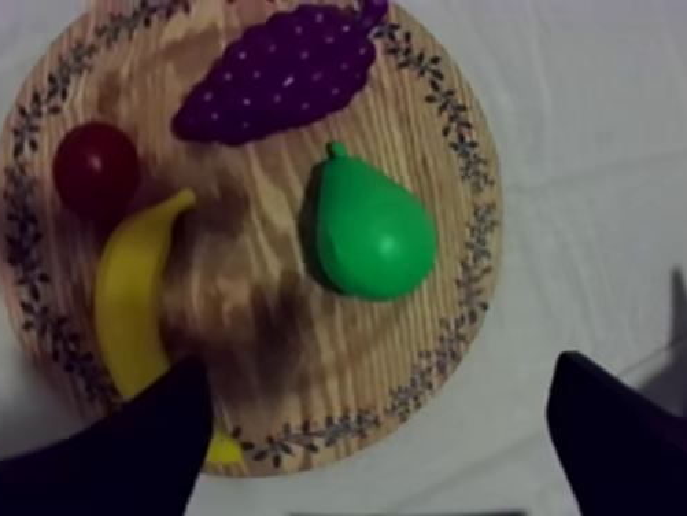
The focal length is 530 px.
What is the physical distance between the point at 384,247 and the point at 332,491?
174 mm

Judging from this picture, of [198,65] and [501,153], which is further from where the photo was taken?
[501,153]

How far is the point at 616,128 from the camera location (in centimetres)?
40.5

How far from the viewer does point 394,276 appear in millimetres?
280

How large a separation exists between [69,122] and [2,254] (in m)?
0.088

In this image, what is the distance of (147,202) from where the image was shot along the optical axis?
0.982 ft

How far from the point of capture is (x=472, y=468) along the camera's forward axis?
1.177ft

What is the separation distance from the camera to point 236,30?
312 millimetres

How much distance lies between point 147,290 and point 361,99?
7.07 inches

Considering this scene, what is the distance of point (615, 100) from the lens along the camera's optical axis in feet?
1.335

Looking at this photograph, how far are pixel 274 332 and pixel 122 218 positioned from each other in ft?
0.379

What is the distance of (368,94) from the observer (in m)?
0.337

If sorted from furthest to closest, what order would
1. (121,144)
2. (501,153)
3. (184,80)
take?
(501,153) → (184,80) → (121,144)

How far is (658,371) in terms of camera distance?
16.23 inches

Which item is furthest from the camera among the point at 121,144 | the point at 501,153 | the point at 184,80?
the point at 501,153

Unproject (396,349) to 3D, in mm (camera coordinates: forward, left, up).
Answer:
(336, -34, -58)

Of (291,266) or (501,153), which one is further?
(501,153)

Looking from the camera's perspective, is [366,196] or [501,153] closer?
[366,196]

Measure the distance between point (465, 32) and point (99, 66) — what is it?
259 millimetres

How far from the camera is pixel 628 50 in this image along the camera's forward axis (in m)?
0.417

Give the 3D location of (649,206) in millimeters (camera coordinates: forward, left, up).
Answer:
(413, -270, 47)

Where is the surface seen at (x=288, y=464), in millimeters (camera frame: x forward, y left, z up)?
(317, 36, -130)

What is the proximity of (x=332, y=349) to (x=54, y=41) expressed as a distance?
265 millimetres
